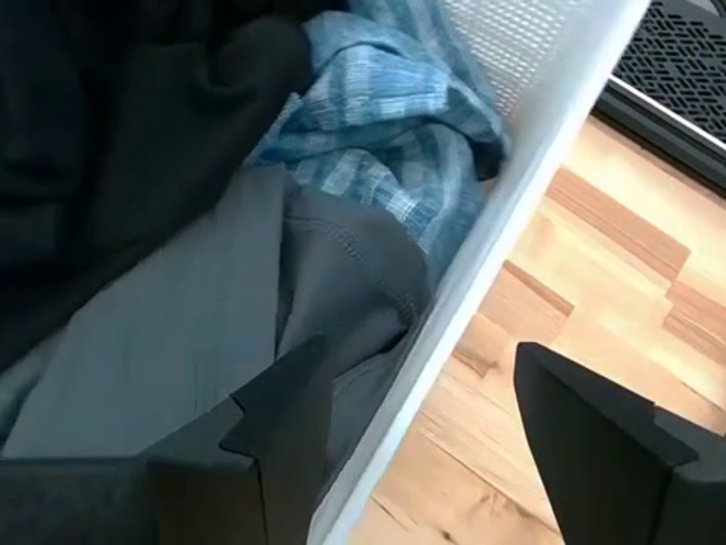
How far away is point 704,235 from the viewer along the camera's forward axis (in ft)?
1.134

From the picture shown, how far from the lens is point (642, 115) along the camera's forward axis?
0.365 metres

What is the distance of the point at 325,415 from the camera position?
0.095m

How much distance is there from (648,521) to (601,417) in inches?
0.58

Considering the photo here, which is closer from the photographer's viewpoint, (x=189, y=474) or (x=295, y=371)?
(x=189, y=474)

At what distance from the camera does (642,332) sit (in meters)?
0.324

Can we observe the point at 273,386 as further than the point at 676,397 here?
No

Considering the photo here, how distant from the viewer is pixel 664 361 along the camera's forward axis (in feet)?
1.036

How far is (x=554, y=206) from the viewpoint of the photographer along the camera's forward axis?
352mm

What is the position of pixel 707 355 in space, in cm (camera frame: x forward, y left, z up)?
(31.7, -23.2, -5.6)

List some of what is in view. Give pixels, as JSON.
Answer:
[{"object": "dark grey garment", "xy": [168, 333]}]

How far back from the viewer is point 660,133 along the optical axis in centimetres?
35.8

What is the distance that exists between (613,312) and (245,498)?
0.331 metres

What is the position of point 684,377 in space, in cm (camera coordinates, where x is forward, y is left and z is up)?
(31.2, -21.3, -7.0)

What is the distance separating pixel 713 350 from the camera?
31.8 cm

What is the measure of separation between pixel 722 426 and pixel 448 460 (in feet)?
0.591

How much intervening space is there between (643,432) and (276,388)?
0.054 m

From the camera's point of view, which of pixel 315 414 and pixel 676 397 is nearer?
pixel 315 414
